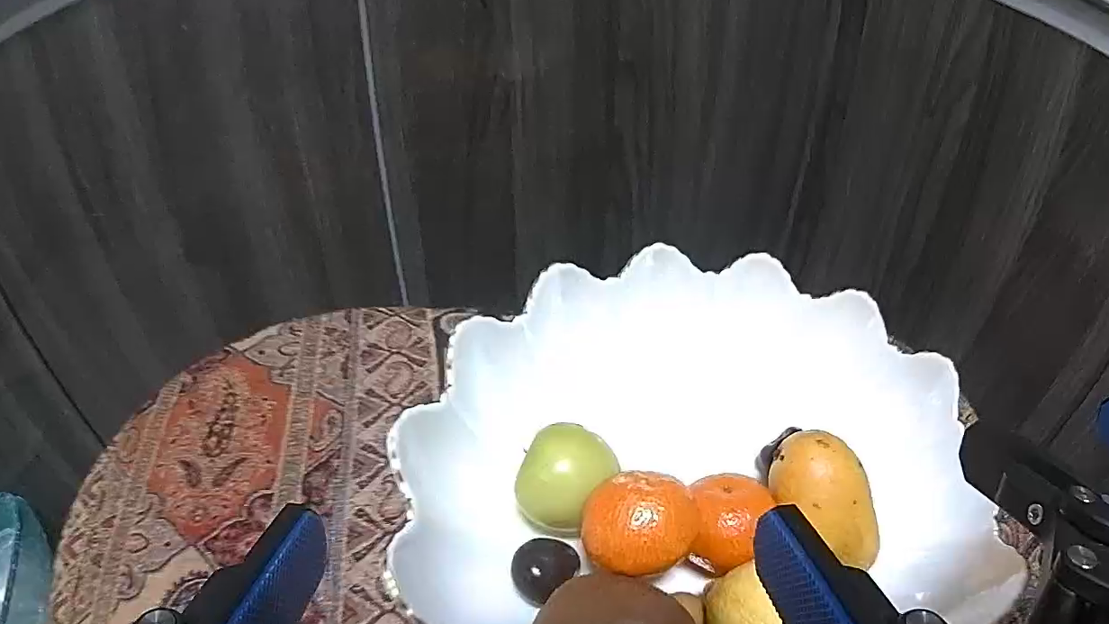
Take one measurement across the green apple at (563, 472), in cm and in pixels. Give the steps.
Actual span: about 4.6 cm
Edges: (531, 522), (591, 432)
Apparent span = sqrt((591 - 531)^2 + (522 - 432)^2) = 108 px
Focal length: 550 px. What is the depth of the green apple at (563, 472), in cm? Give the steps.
Depth = focal length * actual span / apparent span = 550 * 4.6 / 108 = 23.4 cm
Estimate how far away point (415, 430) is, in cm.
22.1
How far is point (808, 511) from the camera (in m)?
0.213
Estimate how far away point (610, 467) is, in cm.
23.5
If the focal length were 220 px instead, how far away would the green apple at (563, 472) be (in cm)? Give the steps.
Depth = focal length * actual span / apparent span = 220 * 4.6 / 108 = 9.4 cm
